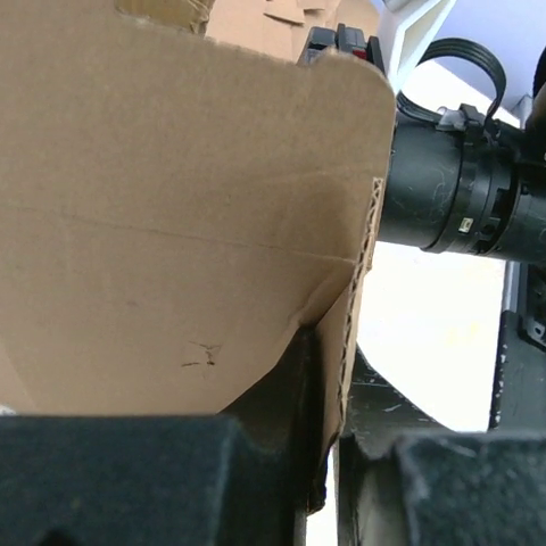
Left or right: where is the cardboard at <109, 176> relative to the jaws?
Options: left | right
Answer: left
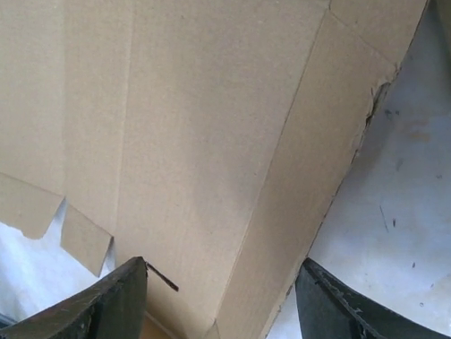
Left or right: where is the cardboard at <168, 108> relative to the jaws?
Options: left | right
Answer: left
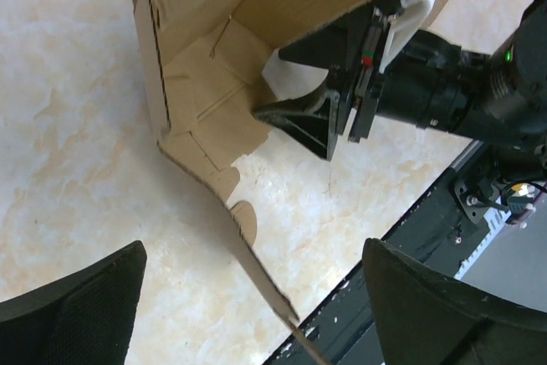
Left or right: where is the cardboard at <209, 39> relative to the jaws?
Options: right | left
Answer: left
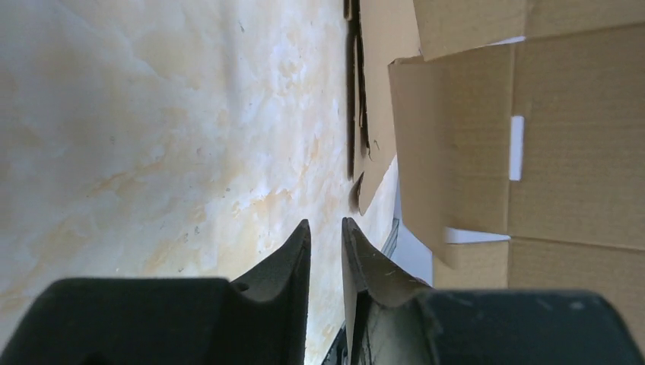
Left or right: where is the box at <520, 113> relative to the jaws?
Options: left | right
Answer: right
